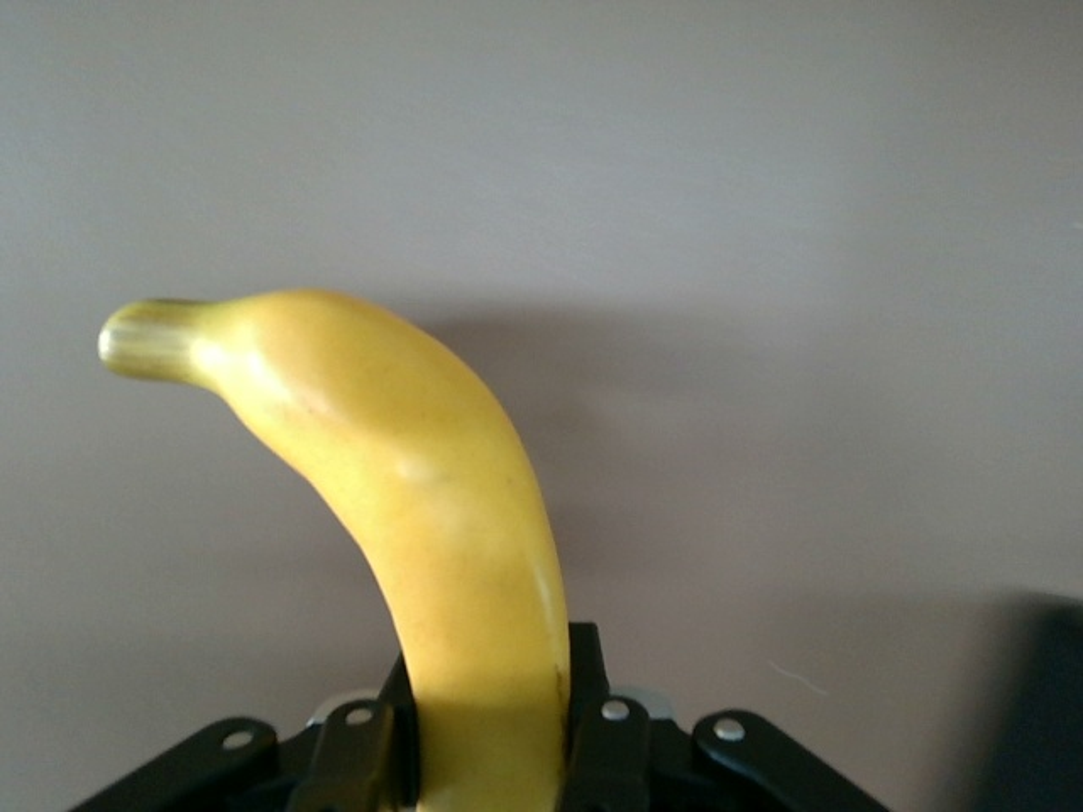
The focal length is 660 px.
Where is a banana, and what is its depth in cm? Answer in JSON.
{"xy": [356, 396], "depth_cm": 11.7}
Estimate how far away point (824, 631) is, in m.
0.291
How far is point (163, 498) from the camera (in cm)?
27.2
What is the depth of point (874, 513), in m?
0.279
